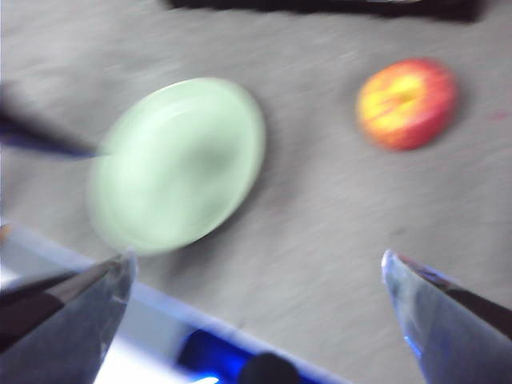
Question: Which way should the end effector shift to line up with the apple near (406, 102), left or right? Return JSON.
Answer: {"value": "right"}

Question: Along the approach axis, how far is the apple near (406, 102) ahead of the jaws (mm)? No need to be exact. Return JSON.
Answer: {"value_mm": 177}

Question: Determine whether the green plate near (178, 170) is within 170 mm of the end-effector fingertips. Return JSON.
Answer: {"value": false}

